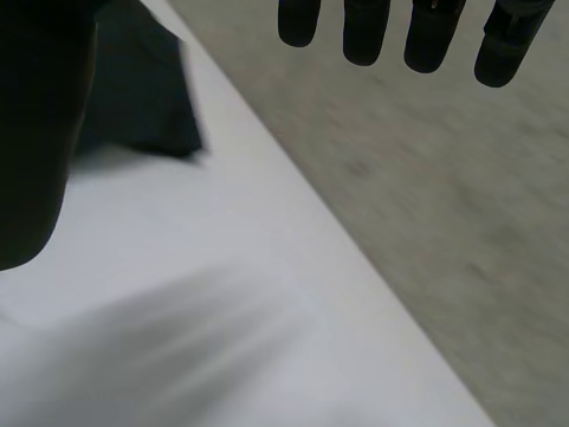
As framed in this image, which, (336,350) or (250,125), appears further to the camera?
(250,125)

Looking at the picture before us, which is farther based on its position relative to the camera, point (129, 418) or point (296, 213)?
point (296, 213)

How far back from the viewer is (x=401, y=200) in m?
0.638

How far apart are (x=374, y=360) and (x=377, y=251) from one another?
0.674 ft

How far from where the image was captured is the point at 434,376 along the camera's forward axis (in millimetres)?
570

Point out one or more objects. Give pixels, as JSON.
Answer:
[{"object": "dark garment", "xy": [141, 89]}]

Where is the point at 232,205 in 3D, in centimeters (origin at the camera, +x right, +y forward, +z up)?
(-5.3, 47.8, 0.8)

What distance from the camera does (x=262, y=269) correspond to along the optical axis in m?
0.439

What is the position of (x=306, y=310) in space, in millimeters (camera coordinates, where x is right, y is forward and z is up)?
(22, 451, -94)

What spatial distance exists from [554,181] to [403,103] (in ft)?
0.677

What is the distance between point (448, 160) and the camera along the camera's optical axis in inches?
23.83

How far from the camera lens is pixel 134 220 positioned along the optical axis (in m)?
0.354

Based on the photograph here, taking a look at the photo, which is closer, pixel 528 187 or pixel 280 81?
pixel 528 187

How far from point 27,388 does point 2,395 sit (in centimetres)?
1.1

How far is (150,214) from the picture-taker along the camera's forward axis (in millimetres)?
372

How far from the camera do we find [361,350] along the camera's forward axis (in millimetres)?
477

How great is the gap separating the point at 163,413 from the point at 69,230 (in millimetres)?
132

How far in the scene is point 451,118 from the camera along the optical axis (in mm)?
599
